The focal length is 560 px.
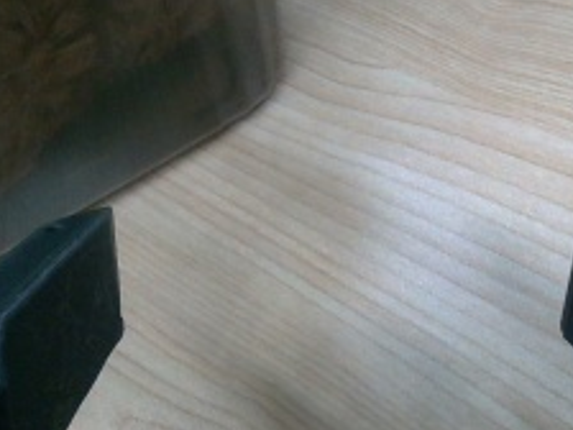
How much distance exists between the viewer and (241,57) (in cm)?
16.5

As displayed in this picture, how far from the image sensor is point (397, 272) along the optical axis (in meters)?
0.143

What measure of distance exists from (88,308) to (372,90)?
0.398 ft

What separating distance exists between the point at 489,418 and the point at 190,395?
69 mm

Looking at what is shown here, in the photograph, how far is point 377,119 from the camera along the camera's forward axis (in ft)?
0.561

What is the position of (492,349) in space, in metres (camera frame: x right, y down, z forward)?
(0.048, 0.031, 0.129)

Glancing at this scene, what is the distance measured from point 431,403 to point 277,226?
6.1 centimetres

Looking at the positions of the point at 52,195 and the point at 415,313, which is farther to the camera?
the point at 52,195

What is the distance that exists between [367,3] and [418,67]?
1.50 inches

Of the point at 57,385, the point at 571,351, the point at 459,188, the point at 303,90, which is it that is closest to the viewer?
the point at 57,385

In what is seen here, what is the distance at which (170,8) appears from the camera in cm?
14.2

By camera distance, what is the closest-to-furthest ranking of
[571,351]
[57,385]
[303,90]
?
[57,385]
[571,351]
[303,90]

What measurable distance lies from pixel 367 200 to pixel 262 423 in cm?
6.5

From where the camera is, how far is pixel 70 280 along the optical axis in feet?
0.264

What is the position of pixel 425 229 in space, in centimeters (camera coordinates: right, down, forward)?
(3.7, 0.4, 14.8)

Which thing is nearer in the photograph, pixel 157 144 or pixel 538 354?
pixel 538 354

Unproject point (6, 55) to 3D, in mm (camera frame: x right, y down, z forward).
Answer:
(-64, -37, 127)

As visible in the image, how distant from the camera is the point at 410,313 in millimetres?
137

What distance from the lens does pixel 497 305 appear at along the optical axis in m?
0.134

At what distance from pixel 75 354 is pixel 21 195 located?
0.088m

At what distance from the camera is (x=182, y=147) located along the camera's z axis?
0.174 metres

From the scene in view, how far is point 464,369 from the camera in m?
0.128
